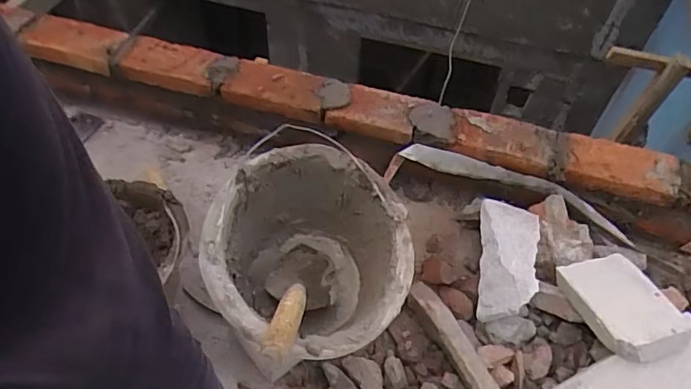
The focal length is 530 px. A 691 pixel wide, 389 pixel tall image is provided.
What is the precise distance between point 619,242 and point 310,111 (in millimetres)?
563

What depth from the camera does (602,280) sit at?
76.9 centimetres

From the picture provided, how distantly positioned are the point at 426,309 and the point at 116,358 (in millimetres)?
597

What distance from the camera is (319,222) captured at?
77.5cm

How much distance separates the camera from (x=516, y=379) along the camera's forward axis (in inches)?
29.67

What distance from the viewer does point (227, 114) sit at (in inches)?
39.76

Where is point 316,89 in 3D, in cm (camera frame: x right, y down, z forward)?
(-5.2, -18.8, 95.9)

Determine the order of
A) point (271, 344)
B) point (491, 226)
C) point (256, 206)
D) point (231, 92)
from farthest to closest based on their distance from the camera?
point (231, 92) > point (491, 226) > point (256, 206) > point (271, 344)

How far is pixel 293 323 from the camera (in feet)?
1.77

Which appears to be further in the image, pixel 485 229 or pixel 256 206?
pixel 485 229

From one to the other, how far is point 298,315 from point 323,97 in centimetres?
49.9

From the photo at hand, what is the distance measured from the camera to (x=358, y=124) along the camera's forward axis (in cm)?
92.7

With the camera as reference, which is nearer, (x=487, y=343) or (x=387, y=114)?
(x=487, y=343)

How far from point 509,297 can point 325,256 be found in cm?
27.1

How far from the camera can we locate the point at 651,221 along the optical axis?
2.950 feet

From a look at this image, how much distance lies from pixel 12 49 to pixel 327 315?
52.7cm

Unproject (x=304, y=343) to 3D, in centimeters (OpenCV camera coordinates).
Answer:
(-4.3, 15.6, 55.8)

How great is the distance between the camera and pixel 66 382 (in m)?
0.26

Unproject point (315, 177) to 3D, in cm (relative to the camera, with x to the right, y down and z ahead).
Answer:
(-4.0, -2.3, 71.3)

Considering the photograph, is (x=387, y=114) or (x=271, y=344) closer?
(x=271, y=344)

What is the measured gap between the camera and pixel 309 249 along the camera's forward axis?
0.77 m

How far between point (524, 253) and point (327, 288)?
307mm

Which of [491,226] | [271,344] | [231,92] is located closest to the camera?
[271,344]
